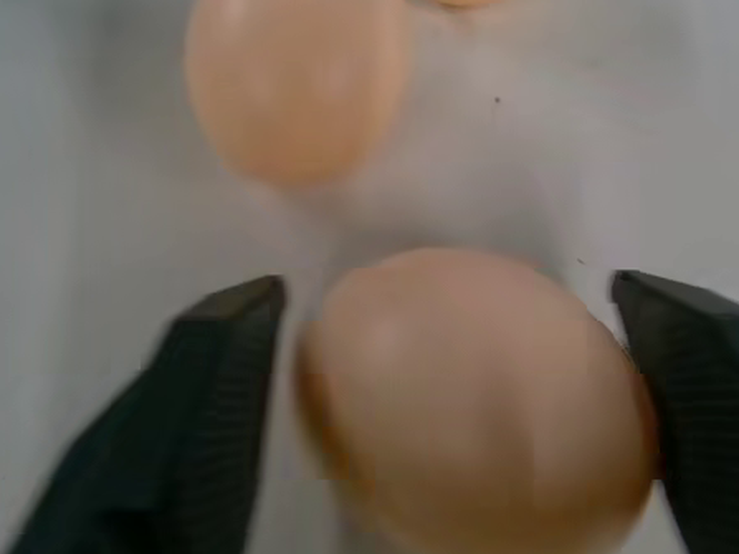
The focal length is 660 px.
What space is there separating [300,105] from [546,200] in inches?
2.17

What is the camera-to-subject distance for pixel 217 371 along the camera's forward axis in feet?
0.233

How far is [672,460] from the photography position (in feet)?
0.258

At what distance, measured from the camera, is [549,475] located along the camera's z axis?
0.074 meters

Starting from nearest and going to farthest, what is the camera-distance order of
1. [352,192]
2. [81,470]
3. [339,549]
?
1. [81,470]
2. [339,549]
3. [352,192]

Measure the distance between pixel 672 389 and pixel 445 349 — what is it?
2.9 cm

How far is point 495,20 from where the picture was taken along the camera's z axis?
152mm

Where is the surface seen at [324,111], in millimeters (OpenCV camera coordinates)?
(-7, -28, 111)

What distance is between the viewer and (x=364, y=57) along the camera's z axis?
0.110 meters

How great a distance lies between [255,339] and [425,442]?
2.4cm

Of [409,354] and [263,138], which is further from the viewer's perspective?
[263,138]

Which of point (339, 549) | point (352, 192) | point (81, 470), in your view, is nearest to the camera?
point (81, 470)

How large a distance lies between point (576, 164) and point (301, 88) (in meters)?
0.063

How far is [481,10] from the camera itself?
0.502 feet

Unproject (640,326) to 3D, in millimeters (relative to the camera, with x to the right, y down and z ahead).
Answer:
(37, 7, 89)

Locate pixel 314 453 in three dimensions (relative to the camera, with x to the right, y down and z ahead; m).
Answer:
(-0.007, 0.023, 0.089)

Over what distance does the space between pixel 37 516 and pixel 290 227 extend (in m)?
0.074

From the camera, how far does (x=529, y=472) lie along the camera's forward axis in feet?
0.243

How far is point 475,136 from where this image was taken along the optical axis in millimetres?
140

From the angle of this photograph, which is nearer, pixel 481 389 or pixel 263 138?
pixel 481 389

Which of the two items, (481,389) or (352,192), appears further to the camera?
(352,192)

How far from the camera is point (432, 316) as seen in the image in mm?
82

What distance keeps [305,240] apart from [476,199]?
0.036 meters
